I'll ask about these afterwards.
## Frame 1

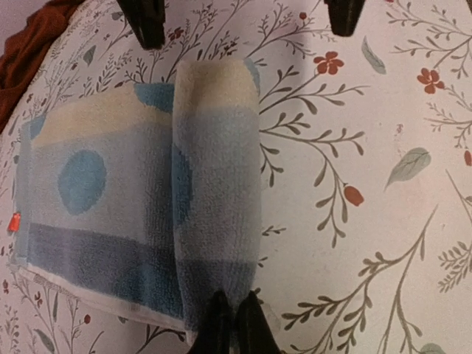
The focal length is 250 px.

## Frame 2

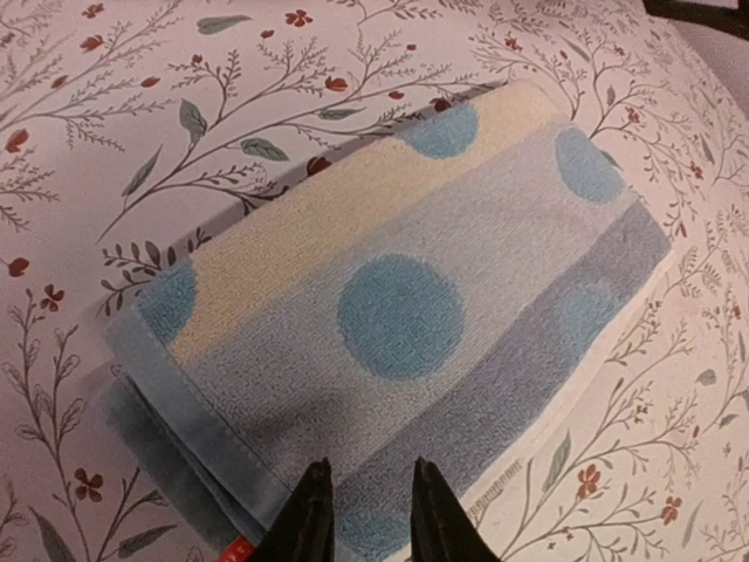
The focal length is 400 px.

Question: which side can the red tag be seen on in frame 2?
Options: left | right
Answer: left

